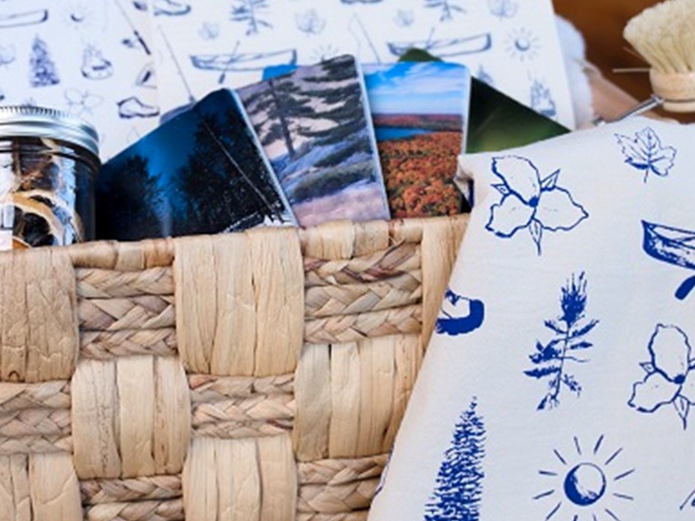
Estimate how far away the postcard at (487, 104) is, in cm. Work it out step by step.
Opposite edges: (405, 51), (559, 136)
Actual size ~ 9.1 cm
Apparent size = sqrt((559 - 405)**2 + (136 - 51)**2) = 176 px
Focal length ~ 1580 px
Distance = focal length * actual size / apparent size = 1580 * 9.1 / 176 = 81.7 cm
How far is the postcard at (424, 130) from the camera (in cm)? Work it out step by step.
Opposite edges: (417, 61), (417, 218)
Actual size ~ 7.9 cm
Apparent size = 218 - 61 = 157 px
Distance = focal length * actual size / apparent size = 1580 * 7.9 / 157 = 79.5 cm
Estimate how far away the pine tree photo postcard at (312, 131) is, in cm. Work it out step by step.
Opposite edges: (298, 65), (336, 222)
Actual size ~ 8.0 cm
Apparent size = sqrt((336 - 298)**2 + (222 - 65)**2) = 162 px
Distance = focal length * actual size / apparent size = 1580 * 8.0 / 162 = 78.0 cm
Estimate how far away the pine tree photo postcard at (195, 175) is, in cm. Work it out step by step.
Opposite edges: (95, 219), (295, 219)
Actual size ~ 9.8 cm
Apparent size = 295 - 95 = 200 px
Distance = focal length * actual size / apparent size = 1580 * 9.8 / 200 = 77.4 cm
